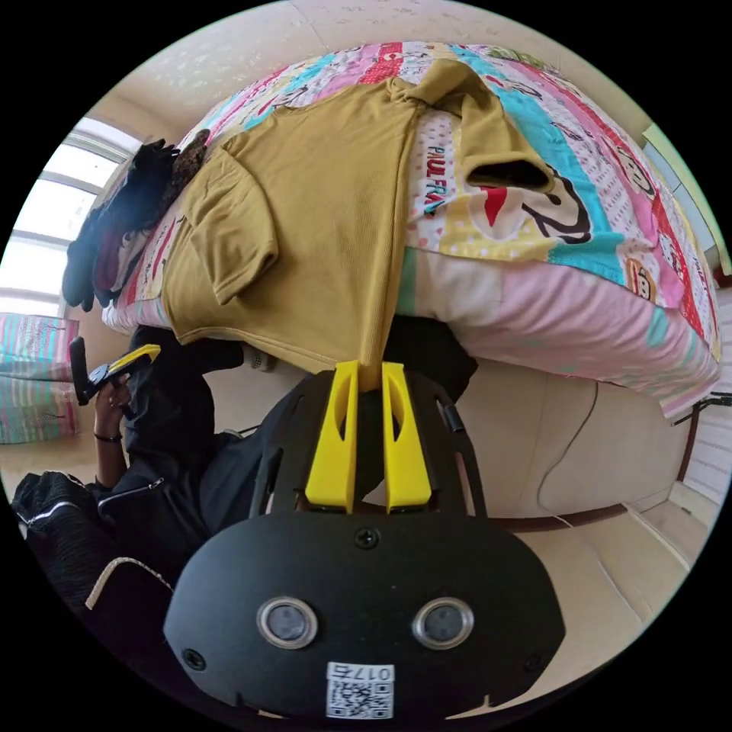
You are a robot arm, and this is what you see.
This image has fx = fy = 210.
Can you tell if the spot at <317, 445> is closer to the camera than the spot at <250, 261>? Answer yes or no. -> yes
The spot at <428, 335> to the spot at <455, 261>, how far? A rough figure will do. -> ~98 millimetres
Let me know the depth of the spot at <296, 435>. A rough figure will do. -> 77 millimetres or so.
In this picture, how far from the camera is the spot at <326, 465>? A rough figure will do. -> Its depth is about 68 millimetres.
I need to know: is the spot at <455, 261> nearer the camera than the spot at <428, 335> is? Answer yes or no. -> yes
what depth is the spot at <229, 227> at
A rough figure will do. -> Roughly 230 millimetres from the viewpoint.
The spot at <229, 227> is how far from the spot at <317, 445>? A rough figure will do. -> approx 339 millimetres
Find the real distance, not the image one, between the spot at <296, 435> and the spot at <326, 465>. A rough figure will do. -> Around 17 millimetres.
